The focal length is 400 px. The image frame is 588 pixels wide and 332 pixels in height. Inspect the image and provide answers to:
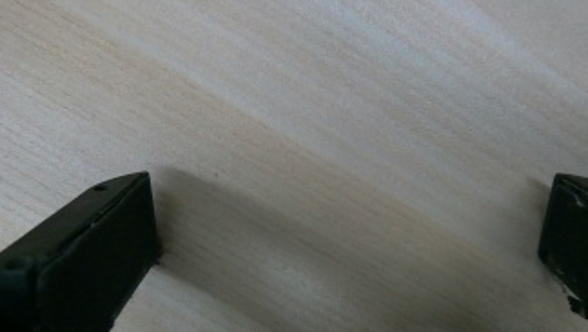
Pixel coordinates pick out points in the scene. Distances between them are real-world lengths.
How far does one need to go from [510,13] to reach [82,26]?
0.10 m

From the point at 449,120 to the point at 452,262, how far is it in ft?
0.12

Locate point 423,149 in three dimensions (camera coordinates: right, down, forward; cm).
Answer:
(3.2, -0.4, 9.6)

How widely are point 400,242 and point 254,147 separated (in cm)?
4.3

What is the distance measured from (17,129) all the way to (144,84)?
34 millimetres

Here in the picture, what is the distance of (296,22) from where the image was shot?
0.10 meters

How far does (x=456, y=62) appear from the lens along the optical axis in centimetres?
9.4

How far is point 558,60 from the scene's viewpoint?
0.09 metres

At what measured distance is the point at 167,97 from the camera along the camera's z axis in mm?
98

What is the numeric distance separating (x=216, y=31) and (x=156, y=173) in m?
0.04

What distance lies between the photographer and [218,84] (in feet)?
0.32

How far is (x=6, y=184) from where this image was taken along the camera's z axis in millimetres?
101

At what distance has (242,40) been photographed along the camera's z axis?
3.77 inches

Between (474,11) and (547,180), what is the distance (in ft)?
0.15

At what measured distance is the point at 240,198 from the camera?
0.323 feet

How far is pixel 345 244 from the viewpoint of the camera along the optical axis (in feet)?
0.32

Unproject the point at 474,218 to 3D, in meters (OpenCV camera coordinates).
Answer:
(0.045, 0.013, 0.096)

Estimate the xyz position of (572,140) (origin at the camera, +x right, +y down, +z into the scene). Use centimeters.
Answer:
(6.9, -0.6, 9.4)
